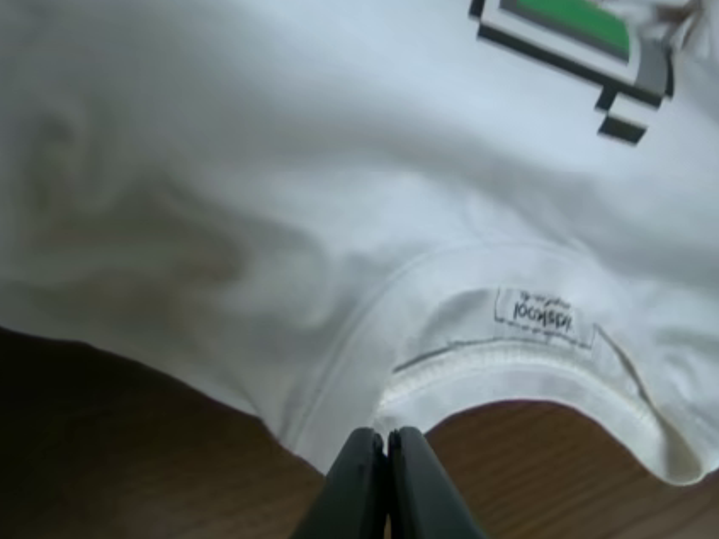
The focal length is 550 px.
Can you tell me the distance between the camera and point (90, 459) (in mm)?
142

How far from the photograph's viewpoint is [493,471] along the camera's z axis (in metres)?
0.20

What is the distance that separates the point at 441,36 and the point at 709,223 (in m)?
0.18

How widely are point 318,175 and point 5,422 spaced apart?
108 millimetres

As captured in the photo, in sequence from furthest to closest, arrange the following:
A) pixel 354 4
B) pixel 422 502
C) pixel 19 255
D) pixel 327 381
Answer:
1. pixel 354 4
2. pixel 327 381
3. pixel 19 255
4. pixel 422 502

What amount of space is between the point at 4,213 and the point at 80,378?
0.148 ft

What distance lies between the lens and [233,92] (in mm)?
174

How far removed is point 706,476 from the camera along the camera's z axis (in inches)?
9.96

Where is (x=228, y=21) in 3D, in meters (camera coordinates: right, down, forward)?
(-0.042, -0.079, 0.176)

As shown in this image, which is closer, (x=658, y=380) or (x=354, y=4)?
(x=354, y=4)

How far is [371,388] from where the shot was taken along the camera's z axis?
172 mm

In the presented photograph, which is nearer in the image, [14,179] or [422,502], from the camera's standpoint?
[422,502]

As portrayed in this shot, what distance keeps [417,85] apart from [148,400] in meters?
0.14

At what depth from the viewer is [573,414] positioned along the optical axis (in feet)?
0.73

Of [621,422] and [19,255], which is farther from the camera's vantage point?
[621,422]

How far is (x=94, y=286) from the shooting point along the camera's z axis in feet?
0.47

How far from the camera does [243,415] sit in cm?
16.1

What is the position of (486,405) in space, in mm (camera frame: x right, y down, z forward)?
(47, 50, 202)

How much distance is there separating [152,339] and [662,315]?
0.730 ft

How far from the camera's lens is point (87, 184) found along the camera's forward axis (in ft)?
0.49

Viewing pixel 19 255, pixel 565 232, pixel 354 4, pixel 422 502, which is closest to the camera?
pixel 422 502

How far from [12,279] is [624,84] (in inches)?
9.25

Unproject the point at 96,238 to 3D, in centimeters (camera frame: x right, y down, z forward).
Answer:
(-6.9, -0.8, 14.8)
